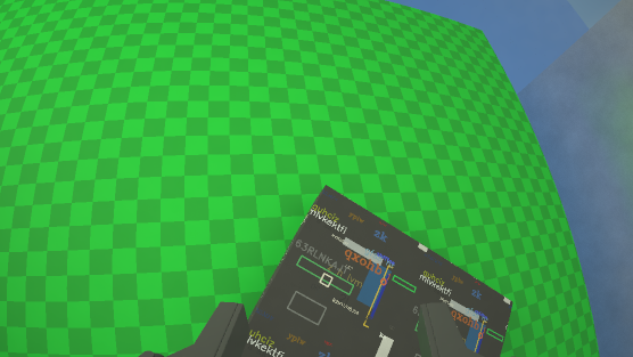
how much to nudge the hand left or right for the box at (x=359, y=335)
(Unit: millimetres) A rough figure will do. Right by 12 mm
For this frame, decide whether the end effector is aligned with the spot at (x=266, y=140) to within 30 mm. Reply YES or NO. NO
What lateral offset do the fingertips have to make up to be aligned with the spot at (x=16, y=290)? (Unit: millimetres) A rough figure will do. Left by 210 mm
Range to the box at (x=359, y=335)? (Unit: millimetres) A rough figure will do. 201 mm
Where is the spot at (x=207, y=189) left-right relative to the gripper fingers, and how far? (Unit: millimetres) A rough figure will do. Left by 93 mm
What's the approach-axis offset to the spot at (x=207, y=189) from the fingertips? (Unit: millimetres) A rough figure will do. 118 mm
What is the up/down distance the TCP must travel in the tool frame to align with the box at (x=359, y=335)? (Unit: millimetres) A rough figure will do. Down by 66 mm
